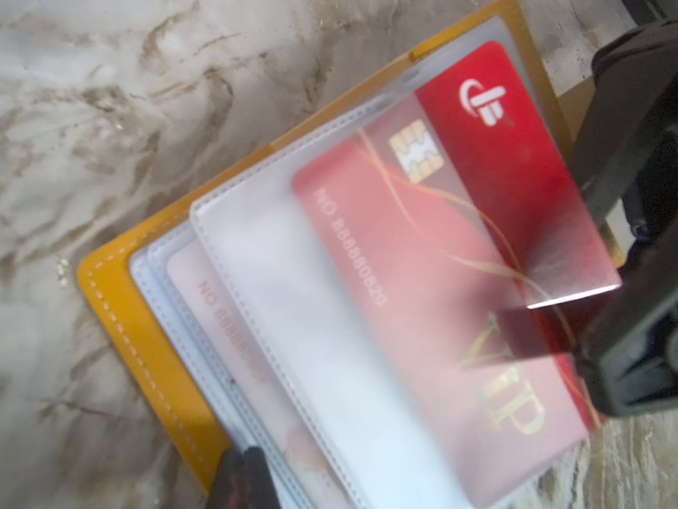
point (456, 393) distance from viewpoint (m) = 0.097
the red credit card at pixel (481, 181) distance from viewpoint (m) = 0.098
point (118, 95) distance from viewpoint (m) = 0.099
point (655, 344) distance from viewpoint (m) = 0.088
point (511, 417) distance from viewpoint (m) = 0.101
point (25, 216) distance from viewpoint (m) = 0.079
